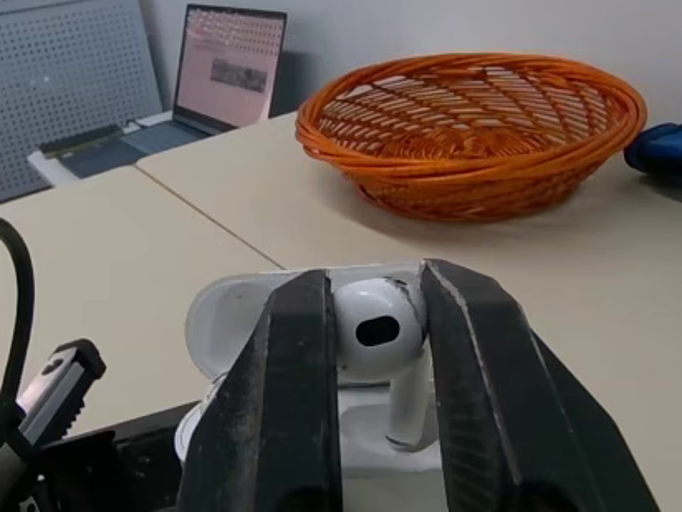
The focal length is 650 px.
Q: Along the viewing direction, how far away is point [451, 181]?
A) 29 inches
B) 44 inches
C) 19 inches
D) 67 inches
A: C
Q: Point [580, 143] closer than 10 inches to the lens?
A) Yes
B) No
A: B
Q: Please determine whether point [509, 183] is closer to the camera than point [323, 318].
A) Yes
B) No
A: B
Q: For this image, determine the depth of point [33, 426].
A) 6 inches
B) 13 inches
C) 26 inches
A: A
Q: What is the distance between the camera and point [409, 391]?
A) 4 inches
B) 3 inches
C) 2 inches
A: A
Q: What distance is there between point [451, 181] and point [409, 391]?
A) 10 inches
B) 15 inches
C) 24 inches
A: B
